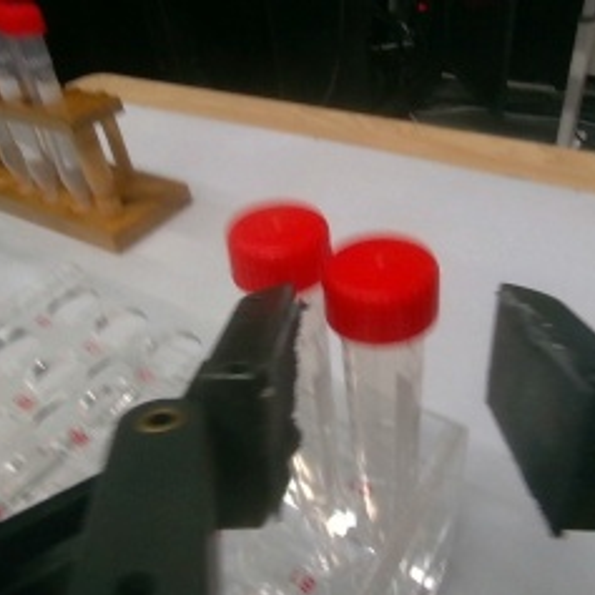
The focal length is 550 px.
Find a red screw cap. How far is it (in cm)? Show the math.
Location: (279, 232)
Edge pixels: (229, 246), (330, 246)
Apparent size = 330 - 229 = 101 px
True size ≈ 1.9 cm
Distance from the camera = focal length * true size / apparent size = 550 * 1.9 / 101 = 10.3 cm
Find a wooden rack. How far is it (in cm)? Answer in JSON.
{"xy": [144, 197], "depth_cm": 35.4}
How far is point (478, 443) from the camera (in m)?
0.21
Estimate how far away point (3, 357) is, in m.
0.17
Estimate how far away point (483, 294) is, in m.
0.28
